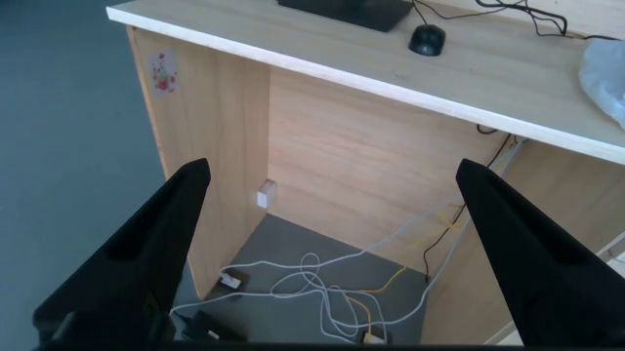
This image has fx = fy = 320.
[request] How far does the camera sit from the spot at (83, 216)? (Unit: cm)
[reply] 126.6 cm.
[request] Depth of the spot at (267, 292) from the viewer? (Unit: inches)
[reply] 47.9 in.
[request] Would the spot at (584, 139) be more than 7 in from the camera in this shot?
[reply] Yes.
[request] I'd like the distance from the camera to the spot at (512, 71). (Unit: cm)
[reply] 48.2 cm.
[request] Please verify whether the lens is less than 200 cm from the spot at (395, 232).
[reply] Yes.
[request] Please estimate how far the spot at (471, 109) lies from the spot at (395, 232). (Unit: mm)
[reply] 915 mm.
